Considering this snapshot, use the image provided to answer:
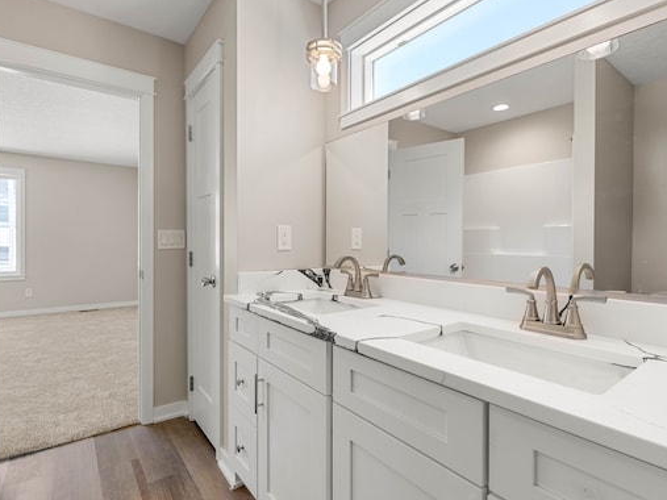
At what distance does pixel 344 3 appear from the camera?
1.90 m

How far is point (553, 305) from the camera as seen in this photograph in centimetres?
102

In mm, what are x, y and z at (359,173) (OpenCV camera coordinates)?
(131, -392, 1835)

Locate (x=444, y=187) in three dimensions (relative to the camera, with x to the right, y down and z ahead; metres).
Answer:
(0.45, -0.26, 1.49)

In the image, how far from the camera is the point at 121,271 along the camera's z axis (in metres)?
6.16

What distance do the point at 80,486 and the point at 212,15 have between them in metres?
2.50

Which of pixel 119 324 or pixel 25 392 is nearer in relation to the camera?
pixel 25 392

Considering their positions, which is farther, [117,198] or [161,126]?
[117,198]

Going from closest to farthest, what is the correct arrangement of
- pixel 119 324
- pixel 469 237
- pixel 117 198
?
1. pixel 469 237
2. pixel 119 324
3. pixel 117 198

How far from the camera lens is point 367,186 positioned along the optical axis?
181 centimetres

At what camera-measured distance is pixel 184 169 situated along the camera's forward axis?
2.41 metres

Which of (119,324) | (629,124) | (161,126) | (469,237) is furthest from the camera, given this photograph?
(119,324)

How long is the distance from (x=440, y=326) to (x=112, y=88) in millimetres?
2320

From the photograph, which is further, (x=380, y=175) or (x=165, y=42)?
(x=165, y=42)

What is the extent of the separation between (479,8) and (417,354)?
1399 mm

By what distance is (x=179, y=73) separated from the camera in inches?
94.7

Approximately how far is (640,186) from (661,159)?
74 millimetres

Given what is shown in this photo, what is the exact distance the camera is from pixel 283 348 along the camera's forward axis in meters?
1.28

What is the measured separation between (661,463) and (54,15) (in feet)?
9.69

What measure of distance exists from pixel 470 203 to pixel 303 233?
889 mm

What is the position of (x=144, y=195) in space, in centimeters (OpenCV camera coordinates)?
(-121, -35, 227)

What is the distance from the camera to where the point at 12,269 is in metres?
5.23

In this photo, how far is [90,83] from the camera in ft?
6.86
